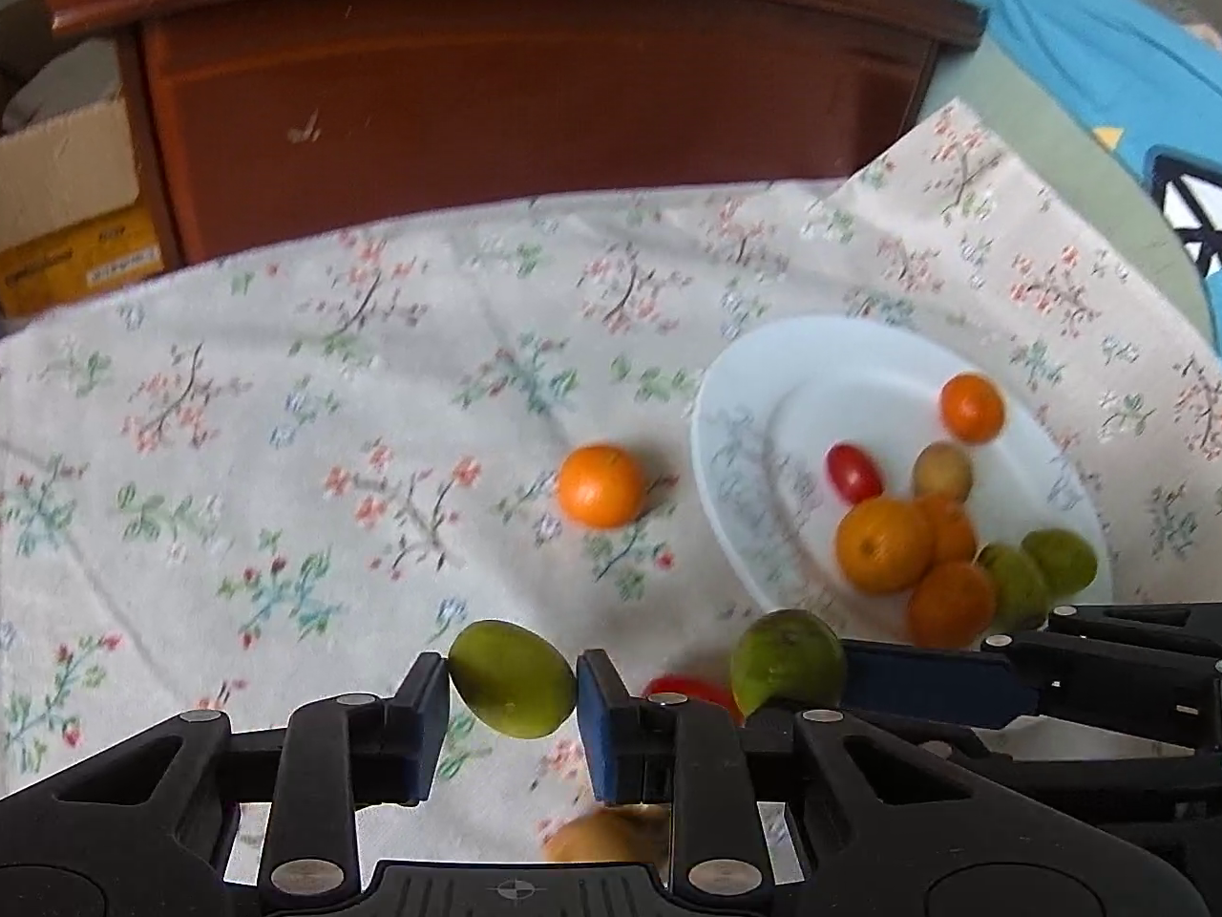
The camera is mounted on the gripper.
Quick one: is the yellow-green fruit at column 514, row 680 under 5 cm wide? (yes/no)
yes
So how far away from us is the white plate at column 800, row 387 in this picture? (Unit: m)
Around 0.288 m.
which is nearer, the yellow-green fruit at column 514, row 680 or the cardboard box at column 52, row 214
Looks like the yellow-green fruit.
